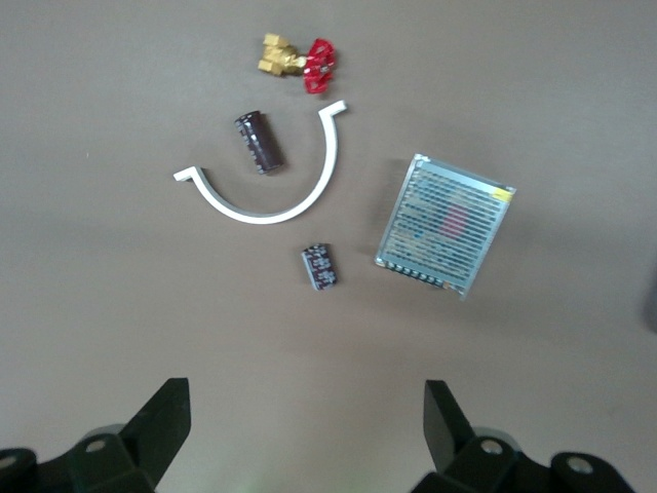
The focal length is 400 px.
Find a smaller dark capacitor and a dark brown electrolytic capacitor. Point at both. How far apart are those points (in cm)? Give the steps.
Smaller dark capacitor: at (322, 267), depth: about 44.3 cm
Dark brown electrolytic capacitor: at (259, 142), depth: about 41.3 cm
Offset across the image: about 14.7 cm
Depth offset = 44.3 - 41.3 = 3.0 cm
Distance = sqrt(offset across the image^2 + depth offset^2) = sqrt(14.7^2 + 3.0^2) = 15.0 cm
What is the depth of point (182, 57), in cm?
41.9
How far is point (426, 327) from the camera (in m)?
0.479
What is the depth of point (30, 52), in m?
0.427
